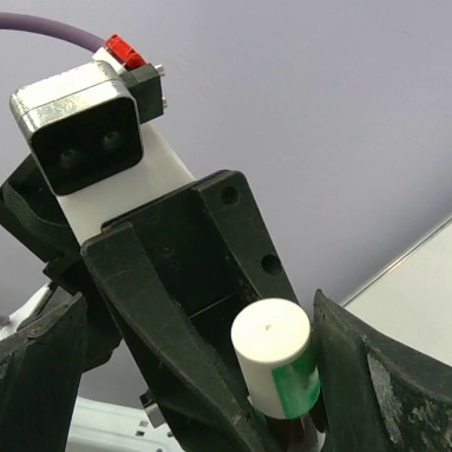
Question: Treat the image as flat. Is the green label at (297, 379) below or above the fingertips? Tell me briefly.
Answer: In the image, the green label at (297, 379) is below the fingertips.

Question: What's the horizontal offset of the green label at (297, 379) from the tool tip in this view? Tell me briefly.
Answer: My estimate is 2.8 centimeters to the right.

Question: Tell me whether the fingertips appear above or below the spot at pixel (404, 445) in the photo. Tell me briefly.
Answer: In the photo, the fingertips are above the spot at pixel (404, 445).

